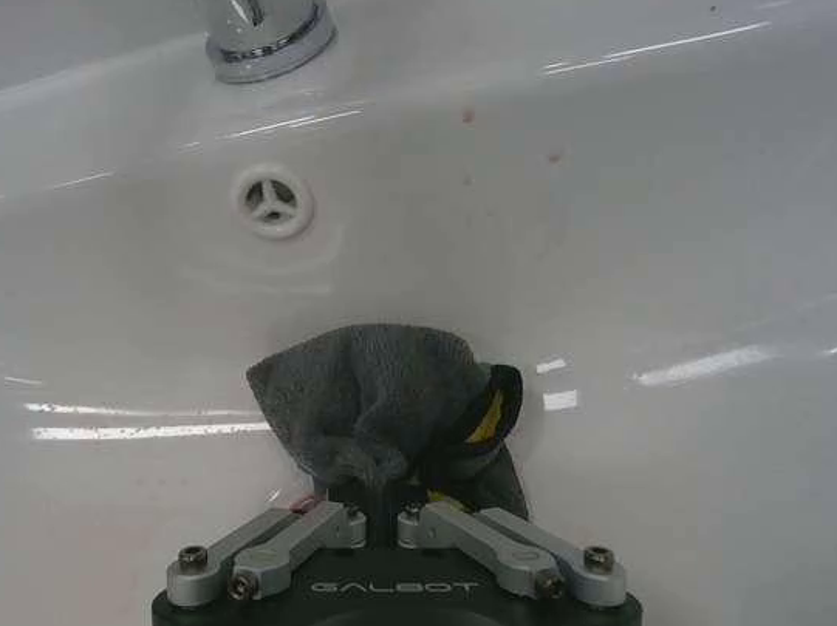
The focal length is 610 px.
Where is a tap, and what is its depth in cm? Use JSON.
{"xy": [266, 27], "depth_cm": 21.1}
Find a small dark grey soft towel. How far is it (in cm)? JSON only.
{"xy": [356, 399], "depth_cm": 21.2}
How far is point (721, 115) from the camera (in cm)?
16.7
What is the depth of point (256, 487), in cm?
25.2
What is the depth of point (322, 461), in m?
0.20
